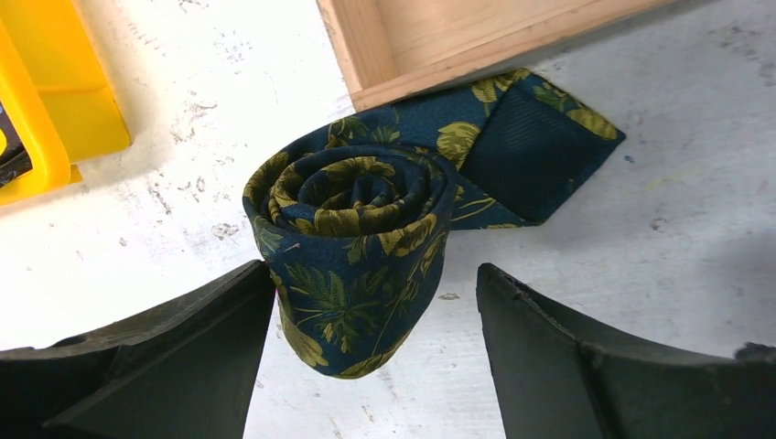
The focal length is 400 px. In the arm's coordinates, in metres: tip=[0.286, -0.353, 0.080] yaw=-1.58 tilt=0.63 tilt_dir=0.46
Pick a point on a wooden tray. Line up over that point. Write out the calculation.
Wooden tray: at (411, 43)
Where the gripper would land: (372, 269)
Offset right in the picture ~ -0.002 m
Offset up in the picture ~ 0.083 m
Picture right, in the arm's axes = (cos(yaw), sin(yaw)) = (cos(-1.58), sin(-1.58)) = (-0.009, -1.000)
Picture up, in the arm's axes = (-sin(yaw), cos(yaw)) = (1.000, -0.009)
Move = offset right * picture right + offset up * picture up = -0.002 * (-0.009, -1.000) + 0.083 * (1.000, -0.009) = (0.083, 0.001) m
Target = tip + move = (0.286, -0.353) + (0.083, 0.001) = (0.369, -0.352) m
Length of the move = sqrt(0.083**2 + 0.001**2) = 0.083 m
Lined up before moving (within 0.02 m)? 0.083 >= 0.02, so no
